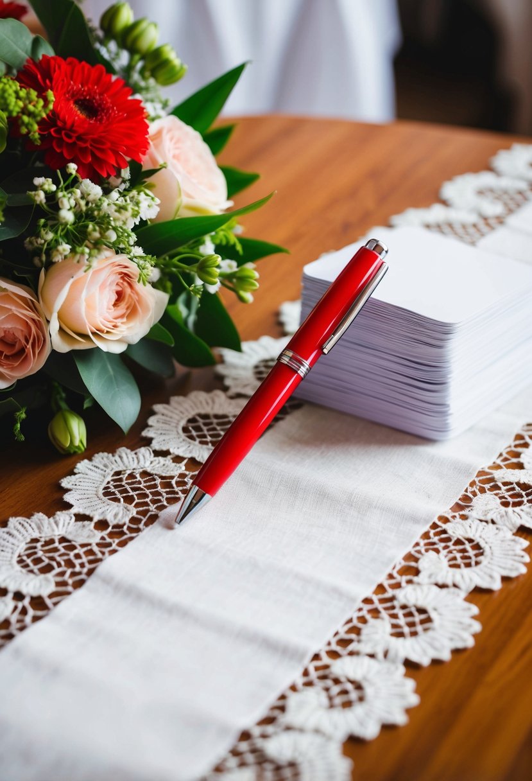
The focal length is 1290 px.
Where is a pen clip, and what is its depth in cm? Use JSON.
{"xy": [354, 309], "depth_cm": 52.9}
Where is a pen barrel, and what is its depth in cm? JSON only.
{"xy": [247, 427], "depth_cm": 51.4}
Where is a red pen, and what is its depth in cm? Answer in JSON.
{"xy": [290, 370], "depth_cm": 52.1}
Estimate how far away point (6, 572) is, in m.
0.48
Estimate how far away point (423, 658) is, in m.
0.45
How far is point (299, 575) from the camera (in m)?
0.48
